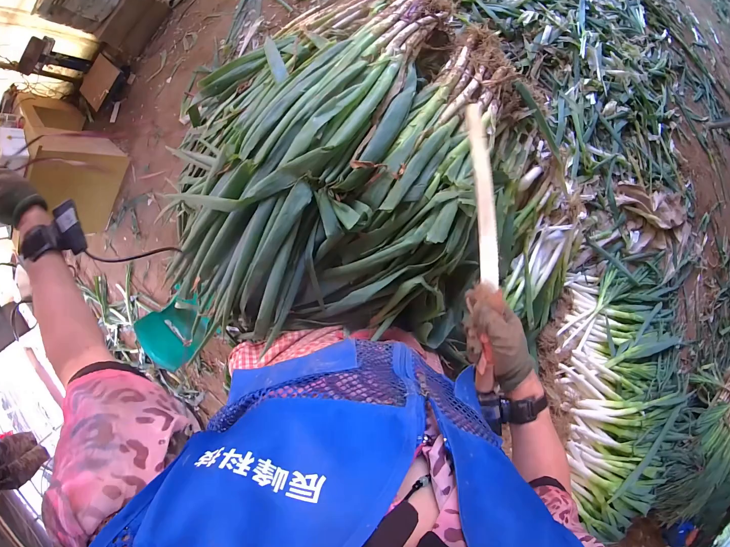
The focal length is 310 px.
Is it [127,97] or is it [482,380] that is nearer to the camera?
[482,380]

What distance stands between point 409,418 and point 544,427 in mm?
263

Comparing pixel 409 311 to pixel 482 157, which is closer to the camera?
pixel 482 157

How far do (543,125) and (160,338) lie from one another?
161.3 centimetres

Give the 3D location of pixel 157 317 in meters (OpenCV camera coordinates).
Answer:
(-0.893, 0.191, 1.120)

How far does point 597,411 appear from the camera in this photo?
0.82 meters

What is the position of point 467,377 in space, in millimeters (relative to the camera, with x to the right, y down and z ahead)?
(125, 126, 349)

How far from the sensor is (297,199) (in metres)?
0.54

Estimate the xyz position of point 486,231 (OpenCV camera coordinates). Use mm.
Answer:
(183, -62, 442)

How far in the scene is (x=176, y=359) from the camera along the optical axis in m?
1.11

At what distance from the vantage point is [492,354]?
40.2cm

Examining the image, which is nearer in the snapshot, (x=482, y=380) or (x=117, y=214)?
(x=482, y=380)

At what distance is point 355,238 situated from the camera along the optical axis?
60.2 centimetres

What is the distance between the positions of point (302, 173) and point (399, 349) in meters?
0.35

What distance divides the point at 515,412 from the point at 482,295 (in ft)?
0.58

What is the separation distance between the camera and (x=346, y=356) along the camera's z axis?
33.1 cm

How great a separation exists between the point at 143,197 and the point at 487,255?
5.434 ft

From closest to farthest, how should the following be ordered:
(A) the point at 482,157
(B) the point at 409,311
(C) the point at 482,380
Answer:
1. (C) the point at 482,380
2. (A) the point at 482,157
3. (B) the point at 409,311

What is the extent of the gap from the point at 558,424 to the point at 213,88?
5.003ft

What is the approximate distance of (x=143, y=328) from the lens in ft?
3.42

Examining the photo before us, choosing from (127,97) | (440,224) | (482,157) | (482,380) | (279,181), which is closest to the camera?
(482,380)

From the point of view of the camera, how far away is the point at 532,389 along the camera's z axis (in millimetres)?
360

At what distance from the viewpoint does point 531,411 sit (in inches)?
13.78
